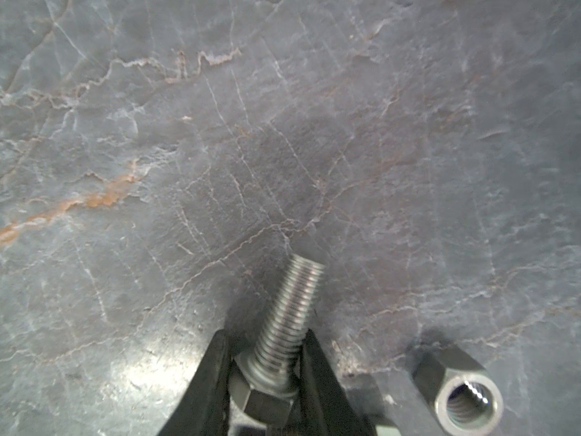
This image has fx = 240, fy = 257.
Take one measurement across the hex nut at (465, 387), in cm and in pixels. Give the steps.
True size ≈ 2.3 cm
Edges: (431, 410), (487, 374)
Size in the image = sqrt((487 - 431)^2 + (410 - 374)^2) = 67 px
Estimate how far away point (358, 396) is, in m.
0.100
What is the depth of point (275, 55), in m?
0.093
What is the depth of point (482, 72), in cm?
9.1
